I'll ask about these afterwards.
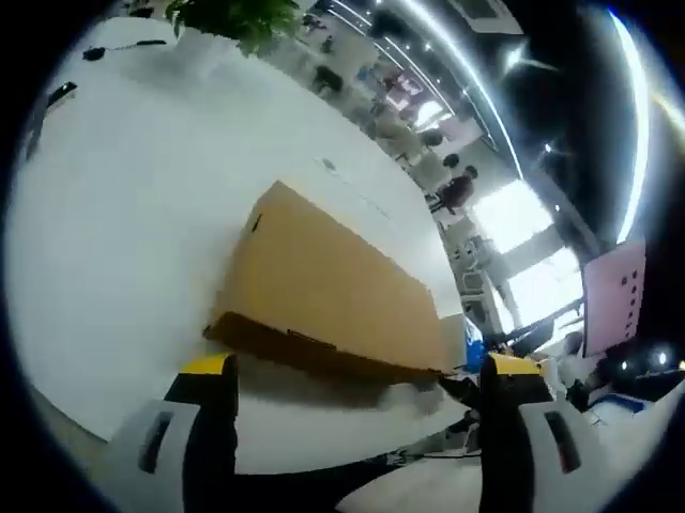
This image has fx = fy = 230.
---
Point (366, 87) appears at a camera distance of 251 centimeters.
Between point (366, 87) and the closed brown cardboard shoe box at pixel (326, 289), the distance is 339 centimeters.
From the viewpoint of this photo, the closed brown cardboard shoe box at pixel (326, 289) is 20 centimeters away.
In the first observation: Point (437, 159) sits 282 centimeters from the camera.
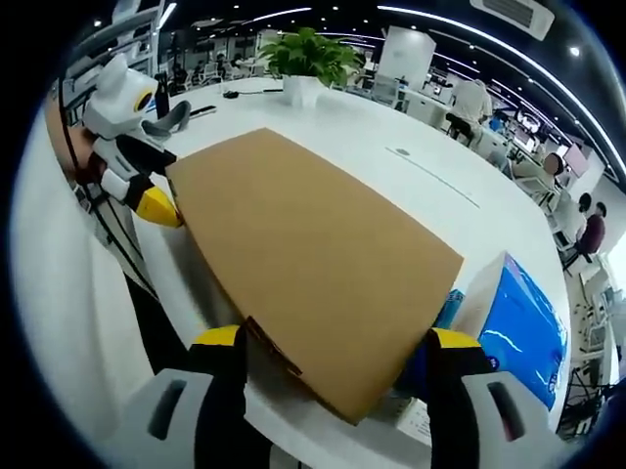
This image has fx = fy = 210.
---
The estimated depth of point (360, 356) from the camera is 9 centimeters.
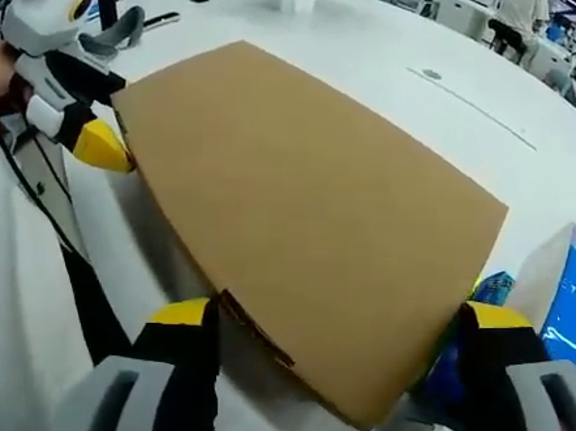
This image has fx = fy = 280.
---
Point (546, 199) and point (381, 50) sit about 44 centimeters from each other.
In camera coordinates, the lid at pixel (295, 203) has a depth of 13 centimeters.
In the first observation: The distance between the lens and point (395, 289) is 28 centimeters.
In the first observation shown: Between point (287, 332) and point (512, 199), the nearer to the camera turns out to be point (287, 332).
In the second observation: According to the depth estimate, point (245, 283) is 11 centimeters from the camera.
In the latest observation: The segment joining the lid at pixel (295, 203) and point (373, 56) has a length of 47 centimeters.
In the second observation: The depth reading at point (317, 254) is 13 centimeters.
